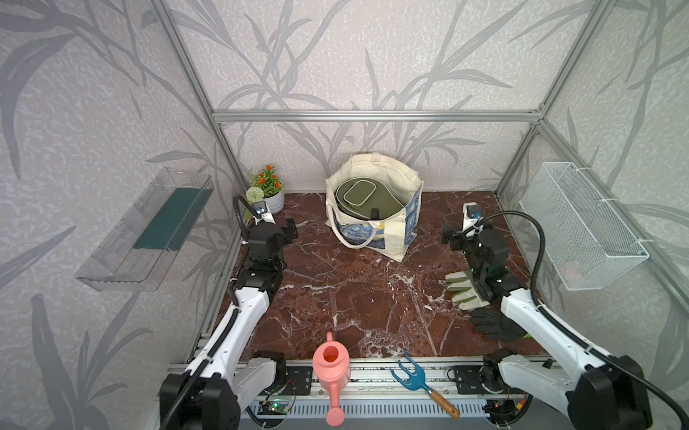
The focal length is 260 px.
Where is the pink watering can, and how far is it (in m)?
(332, 369), 0.669 m
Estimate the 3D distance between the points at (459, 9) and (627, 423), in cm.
96.9
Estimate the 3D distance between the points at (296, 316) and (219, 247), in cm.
44.3
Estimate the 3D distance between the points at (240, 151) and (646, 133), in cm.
127.3
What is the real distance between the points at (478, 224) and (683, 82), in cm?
50.8
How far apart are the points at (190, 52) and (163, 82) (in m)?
0.141
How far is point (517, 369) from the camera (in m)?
0.590
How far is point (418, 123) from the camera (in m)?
1.018
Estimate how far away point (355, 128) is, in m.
1.028
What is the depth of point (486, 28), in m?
0.778
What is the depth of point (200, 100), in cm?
89.1
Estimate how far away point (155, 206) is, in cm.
73.1
